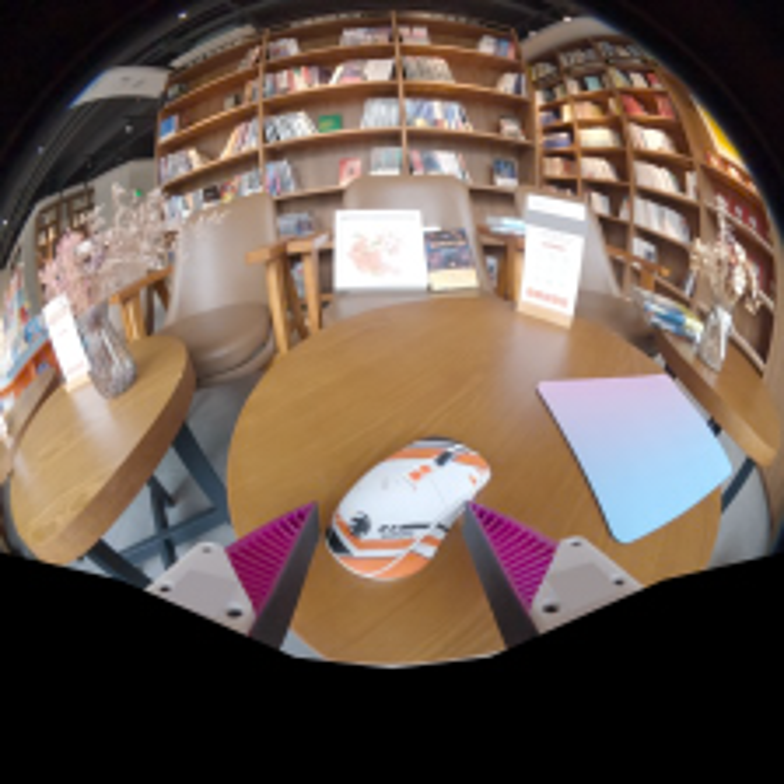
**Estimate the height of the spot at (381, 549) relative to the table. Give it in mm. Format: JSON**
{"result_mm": 23}

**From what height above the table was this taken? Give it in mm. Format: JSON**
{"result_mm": 191}

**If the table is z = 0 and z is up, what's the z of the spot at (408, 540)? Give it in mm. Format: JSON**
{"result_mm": 25}

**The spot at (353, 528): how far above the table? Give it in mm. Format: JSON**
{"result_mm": 28}

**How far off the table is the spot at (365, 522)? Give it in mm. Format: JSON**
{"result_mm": 30}

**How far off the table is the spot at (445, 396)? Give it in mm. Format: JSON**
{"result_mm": 0}

